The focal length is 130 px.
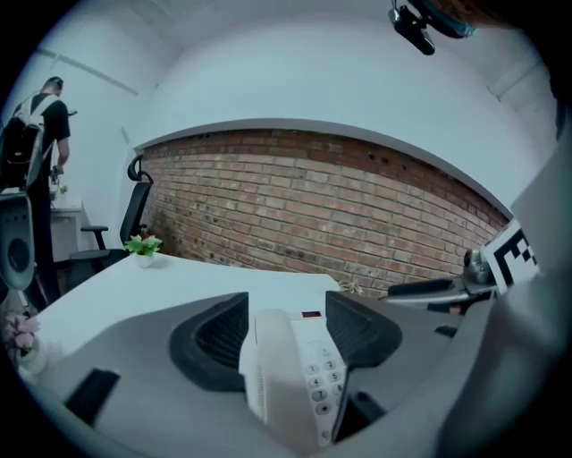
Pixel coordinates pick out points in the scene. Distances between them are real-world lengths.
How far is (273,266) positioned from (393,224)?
2.178 ft

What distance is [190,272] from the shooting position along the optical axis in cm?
36.0

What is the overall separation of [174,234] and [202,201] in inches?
16.02

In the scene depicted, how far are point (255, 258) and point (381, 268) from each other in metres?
0.676

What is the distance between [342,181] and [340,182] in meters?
0.010

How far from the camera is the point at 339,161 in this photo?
2.005 ft

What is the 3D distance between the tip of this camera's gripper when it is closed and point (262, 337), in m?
0.112

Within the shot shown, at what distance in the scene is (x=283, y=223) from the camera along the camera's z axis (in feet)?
2.265

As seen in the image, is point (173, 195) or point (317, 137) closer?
point (317, 137)

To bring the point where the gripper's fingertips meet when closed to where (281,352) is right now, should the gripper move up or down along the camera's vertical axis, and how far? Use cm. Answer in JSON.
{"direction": "down", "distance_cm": 10.4}

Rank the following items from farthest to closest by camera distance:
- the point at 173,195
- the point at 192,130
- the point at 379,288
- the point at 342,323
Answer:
the point at 173,195 → the point at 192,130 → the point at 379,288 → the point at 342,323

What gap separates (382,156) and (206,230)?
3.642 ft

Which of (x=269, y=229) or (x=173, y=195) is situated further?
(x=173, y=195)

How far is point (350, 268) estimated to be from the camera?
630 mm

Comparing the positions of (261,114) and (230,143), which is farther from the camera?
(230,143)

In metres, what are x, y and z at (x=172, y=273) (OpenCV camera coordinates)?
(-0.338, 0.134, 0.321)

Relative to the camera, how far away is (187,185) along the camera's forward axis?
0.834 m

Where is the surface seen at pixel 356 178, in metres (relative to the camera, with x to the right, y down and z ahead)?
(0.340, -0.245, 0.599)

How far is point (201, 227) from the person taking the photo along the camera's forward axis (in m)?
0.815

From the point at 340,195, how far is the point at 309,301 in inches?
19.32

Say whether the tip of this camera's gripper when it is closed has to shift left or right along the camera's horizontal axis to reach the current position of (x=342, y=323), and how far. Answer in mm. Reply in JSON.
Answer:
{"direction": "right", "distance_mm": 26}

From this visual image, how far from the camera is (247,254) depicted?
0.748 metres

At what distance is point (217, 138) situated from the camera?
0.757 metres

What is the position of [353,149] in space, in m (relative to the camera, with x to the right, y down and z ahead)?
(0.338, -0.399, 0.590)

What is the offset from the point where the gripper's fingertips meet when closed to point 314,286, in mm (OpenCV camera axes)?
(91, 159, 353)

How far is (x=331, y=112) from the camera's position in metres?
0.473

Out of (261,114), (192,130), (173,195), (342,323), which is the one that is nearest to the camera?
(342,323)
